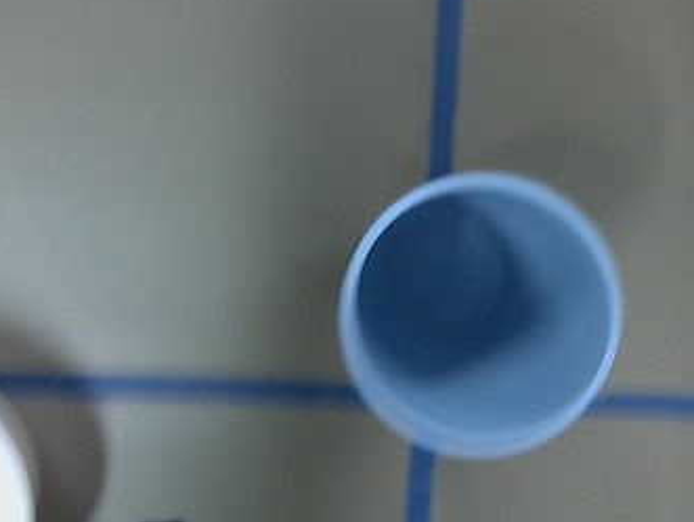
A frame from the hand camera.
depth at point x=686, y=286 ... 377 mm.
depth at point x=627, y=105 ... 368 mm.
depth at point x=621, y=493 ... 386 mm.
depth at point x=340, y=17 ... 363 mm.
depth at point x=149, y=225 ... 371 mm.
